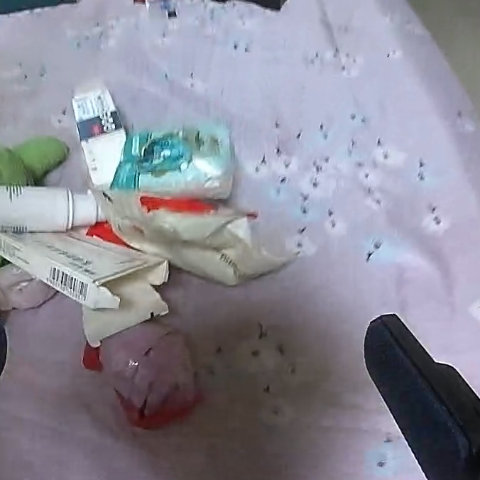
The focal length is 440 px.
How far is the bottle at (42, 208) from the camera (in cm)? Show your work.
Actual span ~ 2.9 cm
Opposite edges: (42, 186), (42, 230)
Span in pixels = 230 - 186 = 44 px
Distance = focal length * actual span / span in pixels = 440 * 2.9 / 44 = 29.0 cm
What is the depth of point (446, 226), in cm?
27.5
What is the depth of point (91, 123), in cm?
33.9
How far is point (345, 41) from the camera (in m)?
0.452
